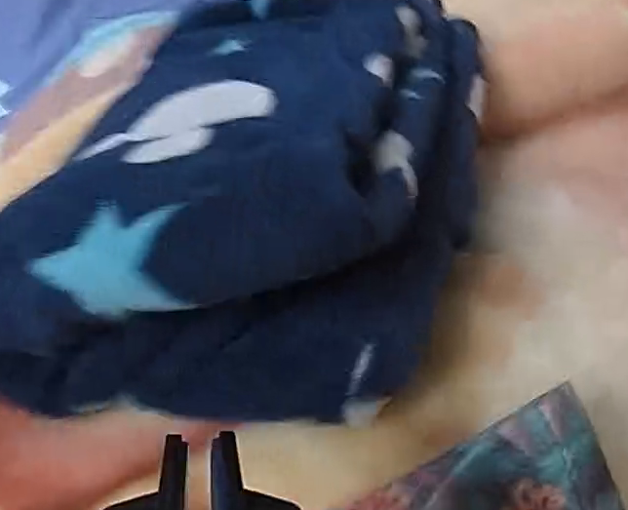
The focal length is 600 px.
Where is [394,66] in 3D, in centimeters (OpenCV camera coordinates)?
(3.7, -8.1, 25.0)

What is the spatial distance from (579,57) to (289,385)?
26.8cm

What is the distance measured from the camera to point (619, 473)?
5.84 inches

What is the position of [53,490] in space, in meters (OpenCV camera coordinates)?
(-0.099, 0.091, 0.202)

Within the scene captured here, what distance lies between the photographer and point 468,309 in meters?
0.21

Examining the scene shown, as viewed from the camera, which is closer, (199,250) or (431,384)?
(199,250)

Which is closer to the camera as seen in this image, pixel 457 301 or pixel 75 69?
pixel 457 301

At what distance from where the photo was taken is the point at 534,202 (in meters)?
0.25

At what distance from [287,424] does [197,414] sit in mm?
33

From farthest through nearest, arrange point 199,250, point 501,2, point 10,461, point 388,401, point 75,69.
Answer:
point 75,69 → point 501,2 → point 10,461 → point 388,401 → point 199,250

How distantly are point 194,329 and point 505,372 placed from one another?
0.10m

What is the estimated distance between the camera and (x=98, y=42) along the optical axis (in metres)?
0.58

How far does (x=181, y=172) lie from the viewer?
0.17 m

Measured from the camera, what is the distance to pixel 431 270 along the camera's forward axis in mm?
203

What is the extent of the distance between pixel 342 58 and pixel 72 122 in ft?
1.04

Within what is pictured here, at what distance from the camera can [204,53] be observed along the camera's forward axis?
31.2cm

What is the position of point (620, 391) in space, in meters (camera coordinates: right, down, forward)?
(0.097, 0.039, 0.166)

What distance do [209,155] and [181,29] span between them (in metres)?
0.24

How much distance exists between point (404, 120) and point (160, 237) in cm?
10.4

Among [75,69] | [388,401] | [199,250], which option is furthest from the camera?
[75,69]

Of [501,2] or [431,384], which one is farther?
[501,2]

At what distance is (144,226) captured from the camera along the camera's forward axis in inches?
6.45

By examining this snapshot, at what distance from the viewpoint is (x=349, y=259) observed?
0.17 meters
